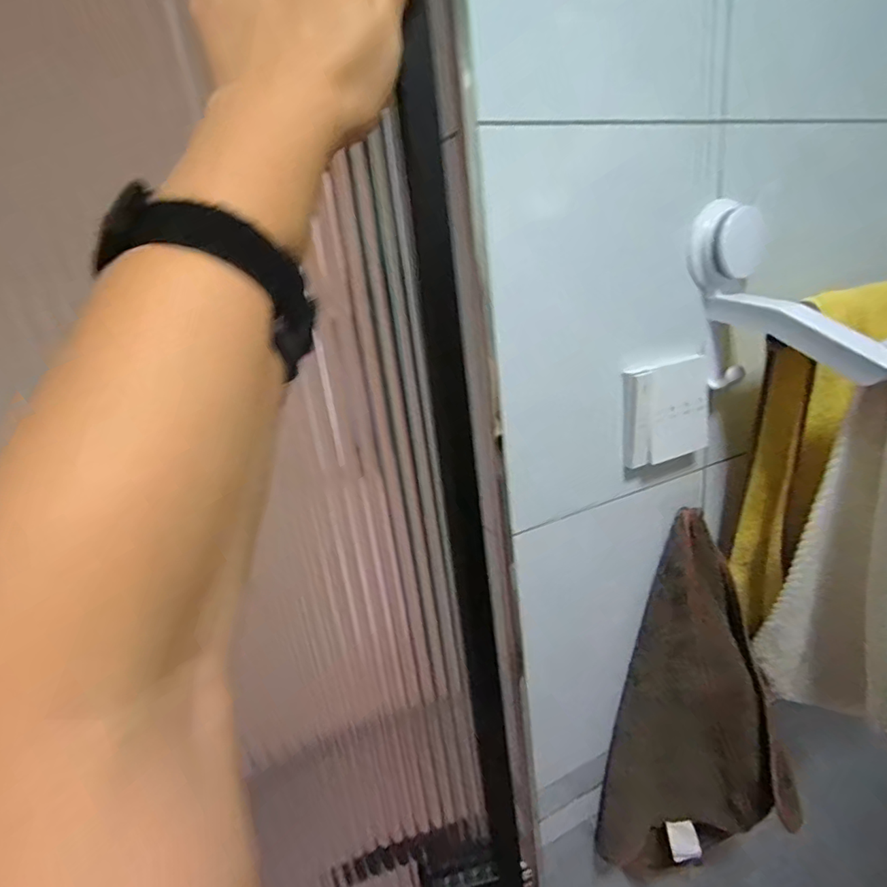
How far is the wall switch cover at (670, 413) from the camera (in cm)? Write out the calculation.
Edge pixels: (663, 357), (663, 464)
Physical size ≈ 9.6 cm
Apparent size = 464 - 357 = 107 px
Focal length ≈ 500 px
Depth = focal length * physical size / apparent size = 500 * 9.6 / 107 = 44.9 cm
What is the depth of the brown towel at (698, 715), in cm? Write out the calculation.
Edge pixels: (691, 508), (790, 832)
Physical size ≈ 35.0 cm
Apparent size = sqrt((790 - 691)^2 + (832 - 508)^2) = 339 px
Depth = focal length * physical size / apparent size = 500 * 35.0 / 339 = 51.6 cm
